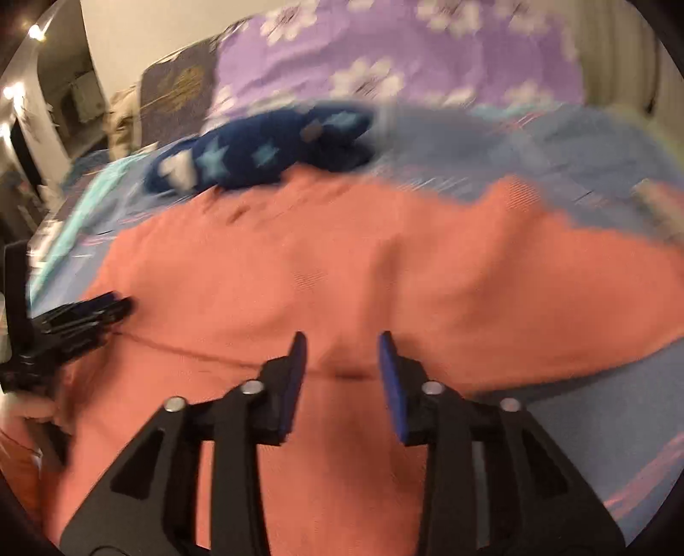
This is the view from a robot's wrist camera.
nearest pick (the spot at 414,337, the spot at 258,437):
The spot at 258,437.
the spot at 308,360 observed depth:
0.14 meters.
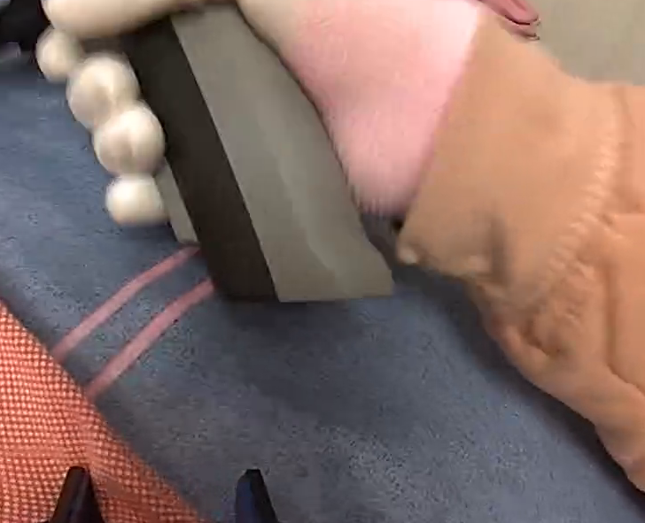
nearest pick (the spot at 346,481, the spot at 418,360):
The spot at 346,481.
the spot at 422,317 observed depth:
0.18 meters.
